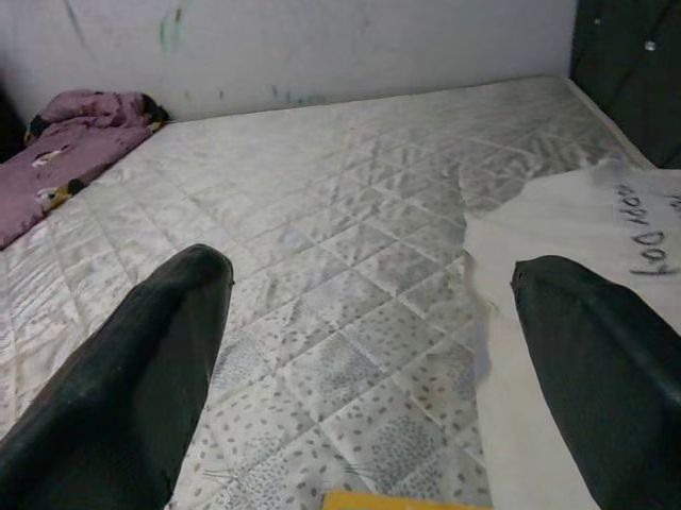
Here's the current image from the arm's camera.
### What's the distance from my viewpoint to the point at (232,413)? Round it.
roughly 0.50 m

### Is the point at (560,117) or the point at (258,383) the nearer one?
the point at (258,383)

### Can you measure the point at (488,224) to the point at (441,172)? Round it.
roughly 0.31 m

